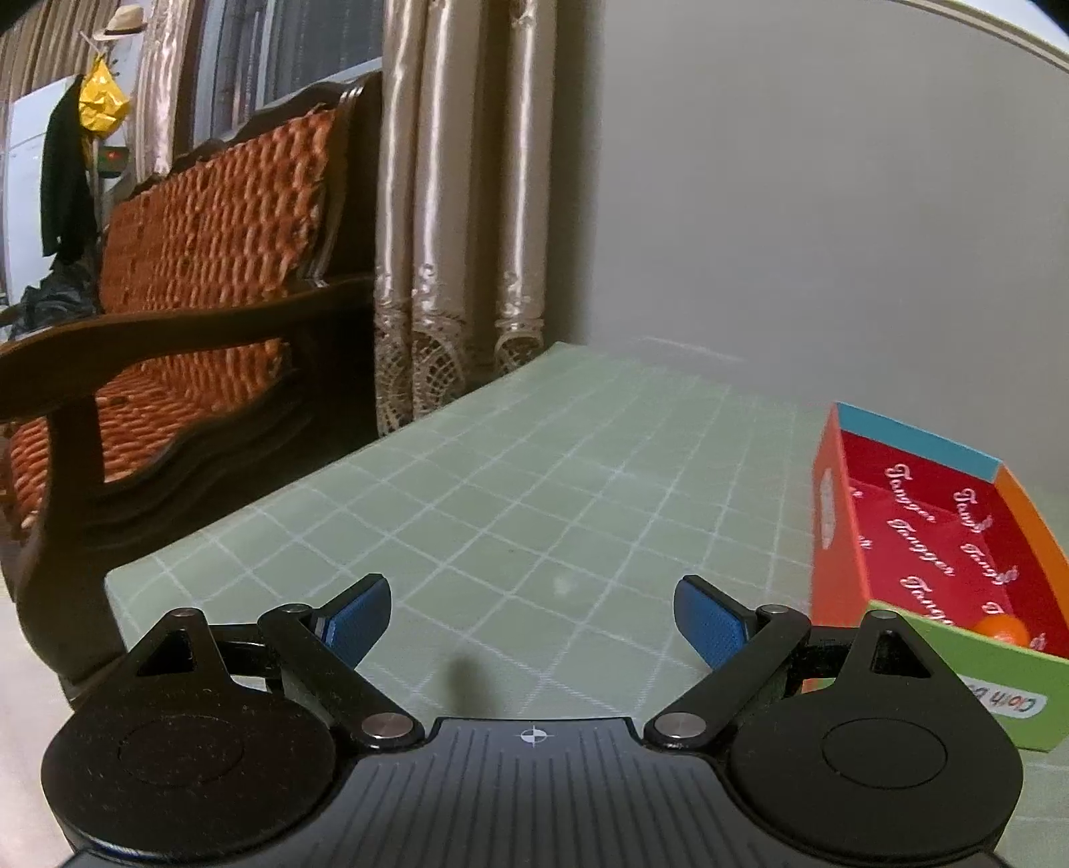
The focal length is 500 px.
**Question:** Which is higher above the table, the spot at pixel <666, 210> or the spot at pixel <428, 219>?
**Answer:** The spot at pixel <666, 210>

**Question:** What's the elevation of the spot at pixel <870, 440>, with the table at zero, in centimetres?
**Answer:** About 3.9 cm

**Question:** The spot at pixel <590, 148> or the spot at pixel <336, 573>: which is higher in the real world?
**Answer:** The spot at pixel <590, 148>

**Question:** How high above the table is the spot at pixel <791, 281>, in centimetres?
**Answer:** About 12.3 cm

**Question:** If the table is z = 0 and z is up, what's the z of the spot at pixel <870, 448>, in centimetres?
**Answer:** About 3.2 cm

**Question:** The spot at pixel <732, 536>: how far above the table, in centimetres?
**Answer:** About 0.0 cm

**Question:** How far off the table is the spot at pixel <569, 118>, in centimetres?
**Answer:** About 28.7 cm

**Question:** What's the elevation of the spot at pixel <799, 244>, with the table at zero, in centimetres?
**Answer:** About 16.8 cm

